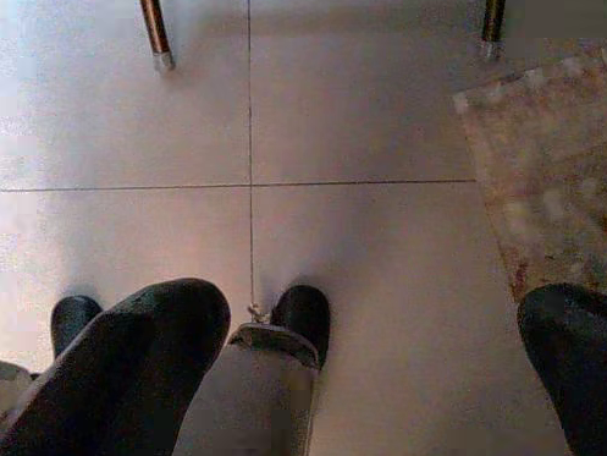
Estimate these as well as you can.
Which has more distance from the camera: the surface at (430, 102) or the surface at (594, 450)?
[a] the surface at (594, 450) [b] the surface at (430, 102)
b
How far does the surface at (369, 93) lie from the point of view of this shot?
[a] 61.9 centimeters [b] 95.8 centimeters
a
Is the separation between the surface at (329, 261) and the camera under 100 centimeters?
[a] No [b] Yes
b
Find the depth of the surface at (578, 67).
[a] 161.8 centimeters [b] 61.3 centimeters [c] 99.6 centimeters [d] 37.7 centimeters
b
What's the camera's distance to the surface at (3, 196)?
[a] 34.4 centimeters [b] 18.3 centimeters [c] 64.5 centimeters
c
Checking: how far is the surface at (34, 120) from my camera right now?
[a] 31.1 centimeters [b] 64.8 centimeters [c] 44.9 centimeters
b
